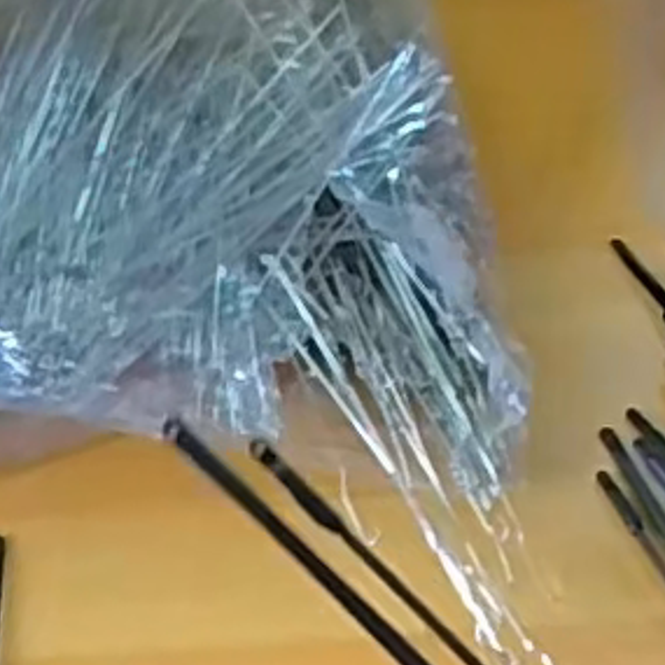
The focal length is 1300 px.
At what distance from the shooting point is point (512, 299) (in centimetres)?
44.4

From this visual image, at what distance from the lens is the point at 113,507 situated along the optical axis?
0.402m

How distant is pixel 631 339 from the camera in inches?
16.73

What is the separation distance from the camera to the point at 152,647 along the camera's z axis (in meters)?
0.372

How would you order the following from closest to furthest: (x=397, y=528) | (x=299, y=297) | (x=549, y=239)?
1. (x=397, y=528)
2. (x=299, y=297)
3. (x=549, y=239)

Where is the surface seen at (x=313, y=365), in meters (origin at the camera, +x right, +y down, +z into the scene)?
(-0.006, 0.010, 0.389)

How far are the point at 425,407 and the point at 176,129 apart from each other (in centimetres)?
12.9

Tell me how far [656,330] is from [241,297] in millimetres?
137

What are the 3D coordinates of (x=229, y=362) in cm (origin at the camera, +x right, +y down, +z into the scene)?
(-3.0, 0.9, 38.6)

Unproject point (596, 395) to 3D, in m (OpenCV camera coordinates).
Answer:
(0.084, 0.020, 0.412)

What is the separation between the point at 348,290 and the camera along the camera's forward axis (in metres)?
0.409

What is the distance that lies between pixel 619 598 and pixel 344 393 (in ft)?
0.327

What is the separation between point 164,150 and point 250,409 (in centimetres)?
10.4

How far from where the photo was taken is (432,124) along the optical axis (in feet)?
1.465

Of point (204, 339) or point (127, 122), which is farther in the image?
point (127, 122)

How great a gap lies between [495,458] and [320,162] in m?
0.116

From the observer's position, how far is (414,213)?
0.430 m

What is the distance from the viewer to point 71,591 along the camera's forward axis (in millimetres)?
385

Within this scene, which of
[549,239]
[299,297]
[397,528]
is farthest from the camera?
[549,239]

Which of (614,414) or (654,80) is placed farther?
(654,80)

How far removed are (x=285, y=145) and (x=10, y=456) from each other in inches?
5.28

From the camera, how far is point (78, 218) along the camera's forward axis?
414mm
